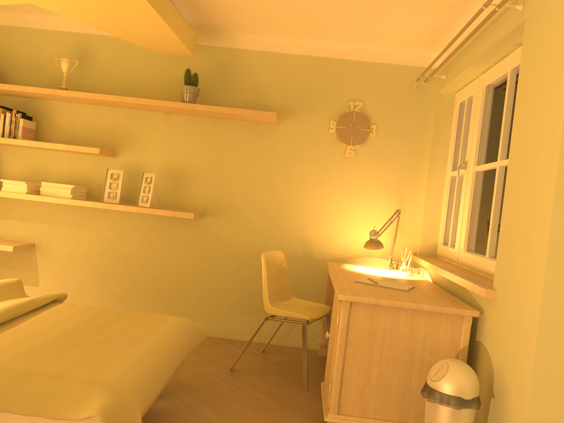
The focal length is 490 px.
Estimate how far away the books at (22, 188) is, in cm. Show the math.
Opposite edges: (2, 187), (39, 190)
Actual size ≈ 29.3 cm
Size in pixels = √((39 − 2)² + (190 − 187)²) = 37 px
Depth = focal length × actual size / size in pixels = 490 × 29.3 / 37 = 388.0 cm
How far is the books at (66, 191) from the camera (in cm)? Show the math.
Opposite edges: (40, 189), (87, 192)
Actual size ≈ 36.5 cm
Size in pixels = √((87 − 40)² + (192 − 189)²) = 47 px
Depth = focal length × actual size / size in pixels = 490 × 36.5 / 47 = 380.5 cm
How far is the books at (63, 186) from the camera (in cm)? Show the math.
Opposite edges: (41, 184), (87, 189)
Actual size ≈ 36.0 cm
Size in pixels = √((87 − 41)² + (189 − 184)²) = 46 px
Depth = focal length × actual size / size in pixels = 490 × 36.0 / 46 = 383.5 cm
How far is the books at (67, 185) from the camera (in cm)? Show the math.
Opposite edges: (41, 184), (87, 187)
Actual size ≈ 35.8 cm
Size in pixels = √((87 − 41)² + (187 − 184)²) = 46 px
Depth = focal length × actual size / size in pixels = 490 × 35.8 / 46 = 381.3 cm
